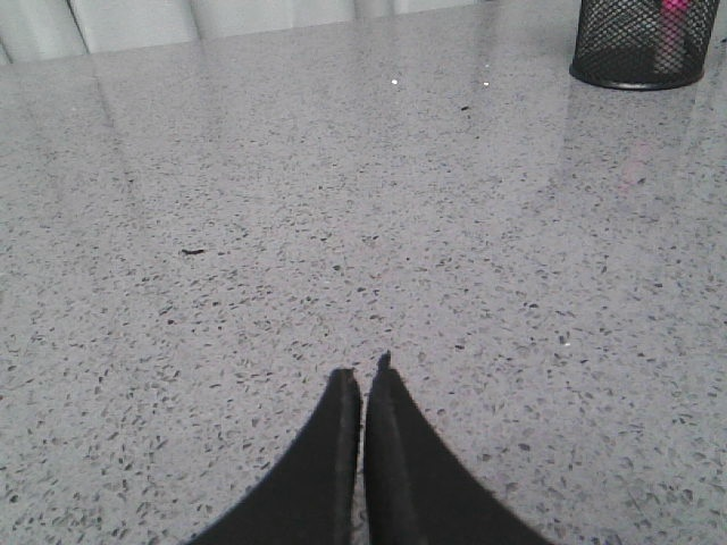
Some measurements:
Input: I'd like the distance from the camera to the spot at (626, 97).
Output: 33.8 cm
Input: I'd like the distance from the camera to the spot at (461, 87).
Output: 38.0 cm
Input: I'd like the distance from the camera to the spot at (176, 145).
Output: 34.1 cm
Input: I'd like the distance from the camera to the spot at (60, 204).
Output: 28.9 cm
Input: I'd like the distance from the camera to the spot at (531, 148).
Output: 29.3 cm
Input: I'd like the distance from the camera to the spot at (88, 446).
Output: 16.1 cm
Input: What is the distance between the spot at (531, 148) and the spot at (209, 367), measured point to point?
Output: 19.9 cm
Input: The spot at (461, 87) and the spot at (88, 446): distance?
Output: 31.0 cm
